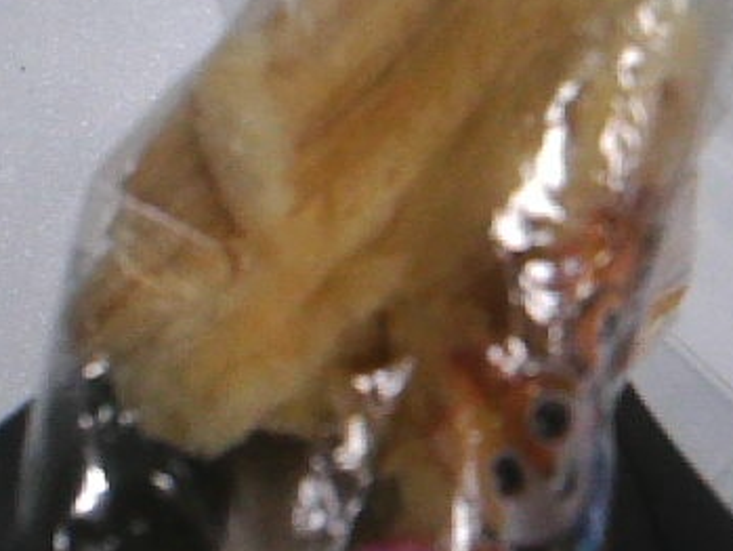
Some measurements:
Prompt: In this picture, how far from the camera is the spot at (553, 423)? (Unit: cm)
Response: The depth is 8.3 cm.

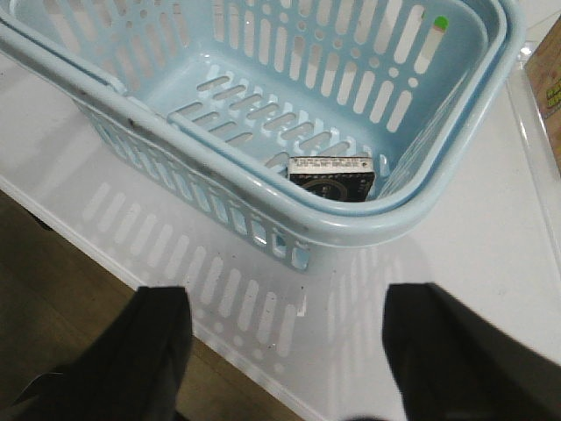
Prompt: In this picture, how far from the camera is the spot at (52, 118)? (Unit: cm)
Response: The depth is 44.6 cm.

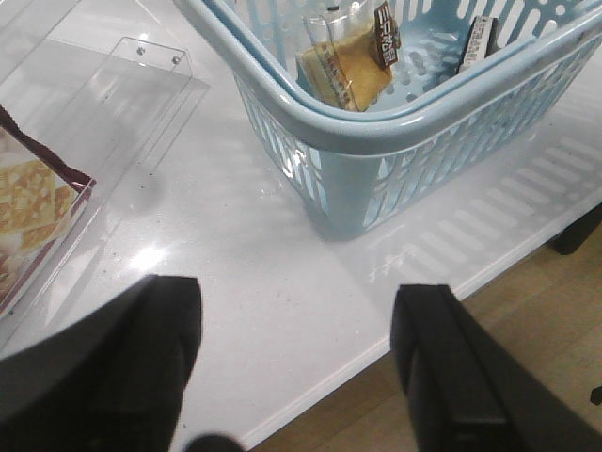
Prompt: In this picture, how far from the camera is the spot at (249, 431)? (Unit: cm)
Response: The depth is 32.9 cm.

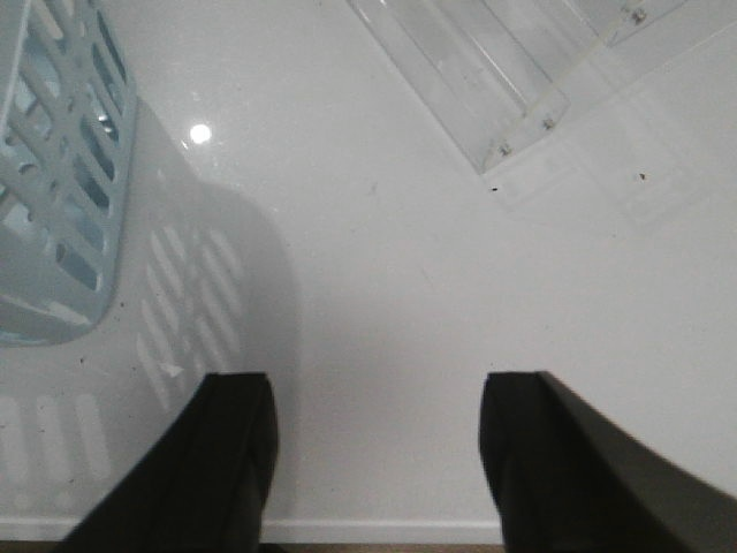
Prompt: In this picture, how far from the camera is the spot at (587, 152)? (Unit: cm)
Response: The depth is 34.0 cm.

